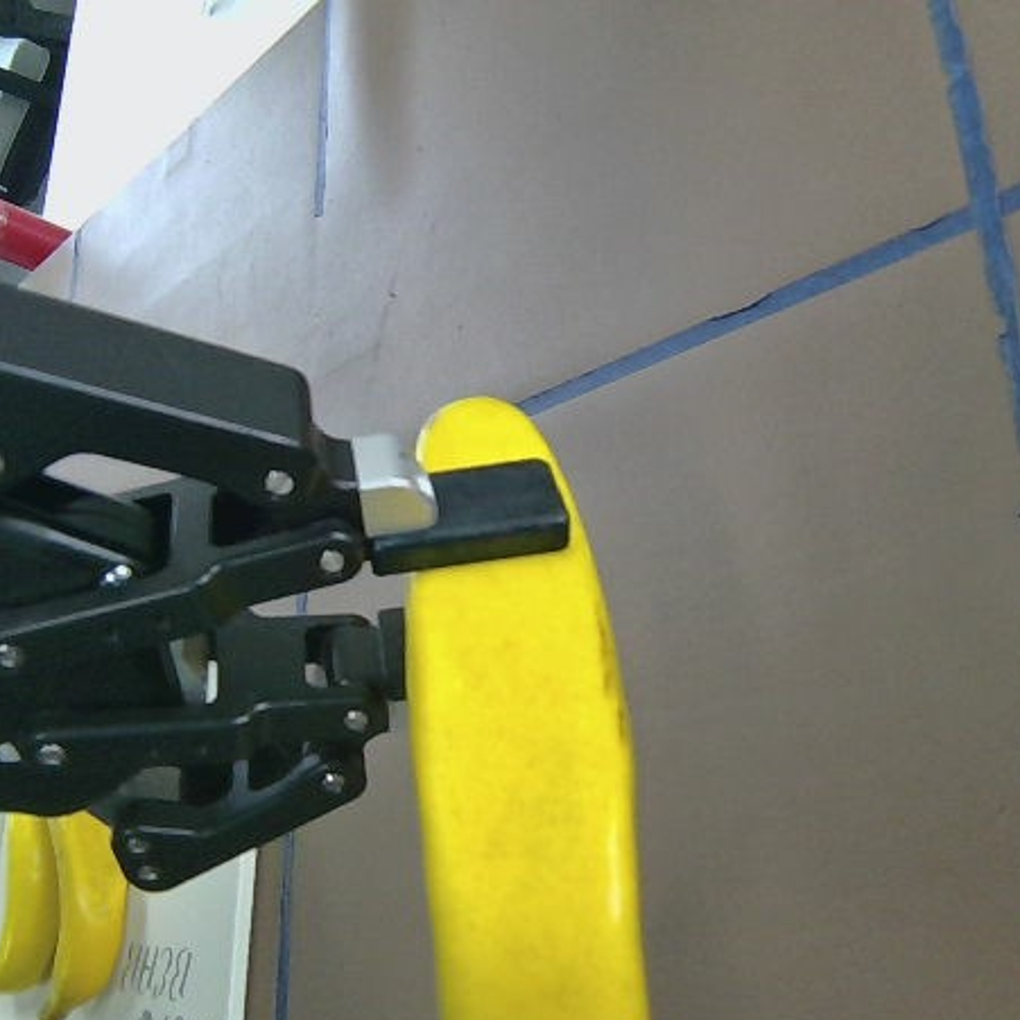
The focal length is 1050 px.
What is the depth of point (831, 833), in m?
0.356
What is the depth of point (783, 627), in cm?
38.6
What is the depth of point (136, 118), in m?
1.259
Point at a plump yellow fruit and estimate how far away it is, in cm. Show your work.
Position in the image: (91, 880)
Edges: (60, 920), (124, 923)
Size in the image = sqrt((124 - 60)^2 + (923 - 920)^2) = 64 px
Actual size ≈ 3.8 cm
Distance from the camera = focal length * actual size / size in the image = 1050 * 3.8 / 64 = 62.3 cm
